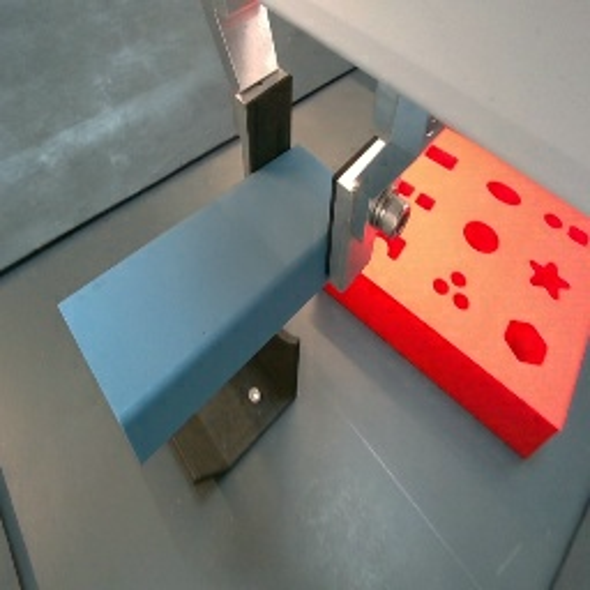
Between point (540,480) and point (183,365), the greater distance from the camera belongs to point (540,480).
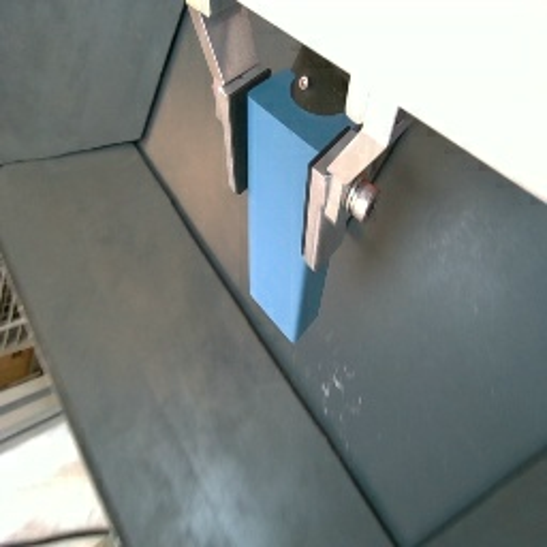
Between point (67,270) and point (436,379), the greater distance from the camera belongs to point (67,270).
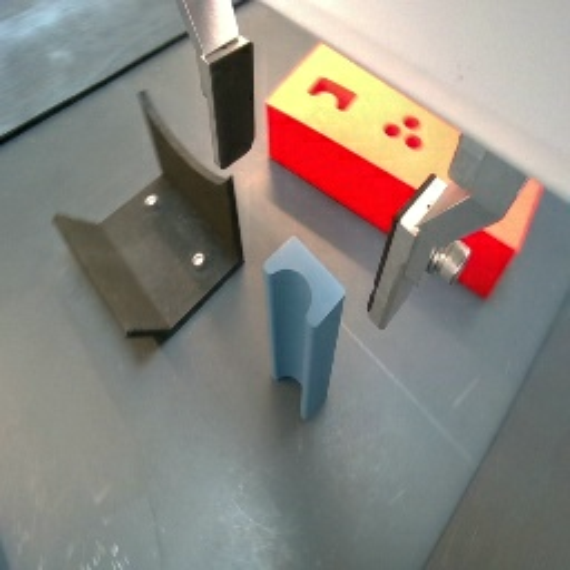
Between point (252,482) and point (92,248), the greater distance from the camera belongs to point (92,248).
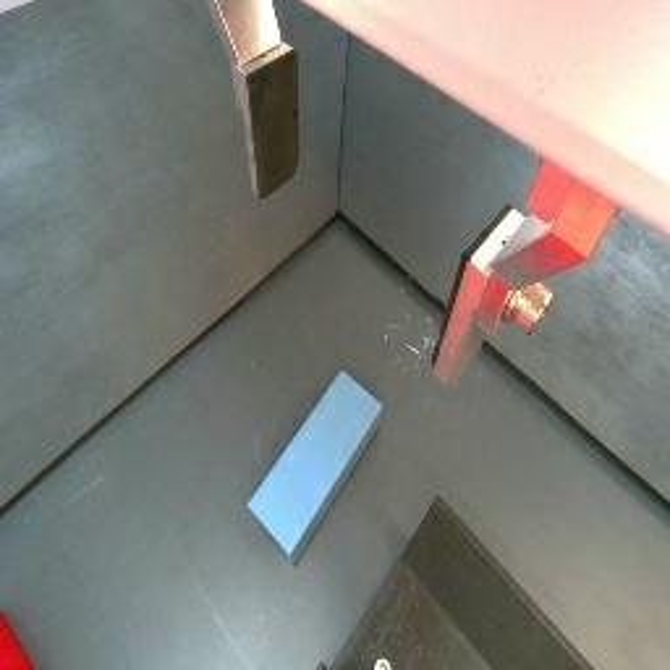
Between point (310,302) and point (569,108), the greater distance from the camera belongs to point (310,302).
